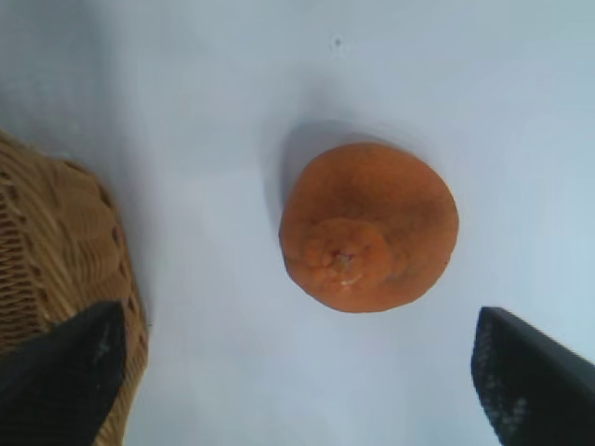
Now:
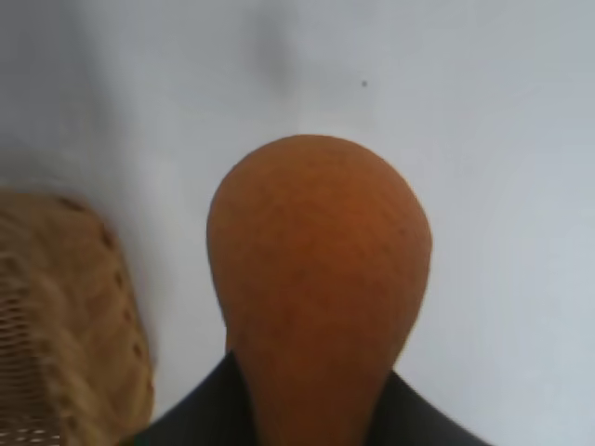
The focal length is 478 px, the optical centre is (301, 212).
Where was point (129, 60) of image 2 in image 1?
[102, 24]
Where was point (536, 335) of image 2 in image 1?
[513, 269]
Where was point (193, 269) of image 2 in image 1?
[176, 227]
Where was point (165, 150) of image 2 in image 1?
[141, 109]
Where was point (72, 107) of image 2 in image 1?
[52, 73]
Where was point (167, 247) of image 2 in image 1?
[149, 206]
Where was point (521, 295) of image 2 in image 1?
[493, 228]
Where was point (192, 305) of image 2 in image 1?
[177, 263]
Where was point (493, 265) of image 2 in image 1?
[463, 199]
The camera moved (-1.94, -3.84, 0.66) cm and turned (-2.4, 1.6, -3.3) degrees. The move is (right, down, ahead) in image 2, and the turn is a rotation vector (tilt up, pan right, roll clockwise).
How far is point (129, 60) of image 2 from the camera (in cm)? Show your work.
Match in image 1: (102, 24)
Lens distortion: small
Corrected for the turn = (102, 24) rotated by (2.4, -1.6, 3.3) degrees = (94, -14)
Parallax in y = -14 − 60 = -74 px
Pixels from centre = -14 − 212 = -226 px
Depth = (focal length × move down − pixels from centre × move ahead) ÷ parallax = (478 × (-3.84) − (-226) × 0.66) ÷ (-74) = (-1835.52 − (-149.16)) ÷ (-74) = -1686.36 ÷ (-74) = 22.8 cm
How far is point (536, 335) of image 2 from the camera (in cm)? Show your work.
Match in image 1: (513, 269)
Lens distortion: small
Corrected for the turn = (513, 269) rotated by (2.4, -1.6, 3.3) degrees = (493, 260)
Parallax in y = 260 − 335 = -75 px
Pixels from centre = 260 − 212 = 48 px
Depth = (focal length × move down − pixels from centre × move ahead) ÷ parallax = (478 × (-3.84) − 48 × 0.66) ÷ (-75) = (-1835.52 − 31.68) ÷ (-75) = -1867.2 ÷ (-75) = 24.9 cm
